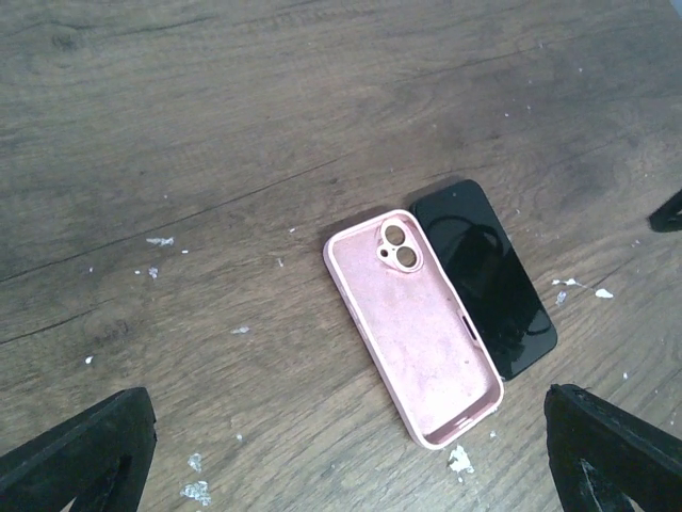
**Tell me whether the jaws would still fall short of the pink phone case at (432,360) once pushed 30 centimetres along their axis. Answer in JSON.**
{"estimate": false}

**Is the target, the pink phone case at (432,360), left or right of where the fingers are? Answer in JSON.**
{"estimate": "right"}

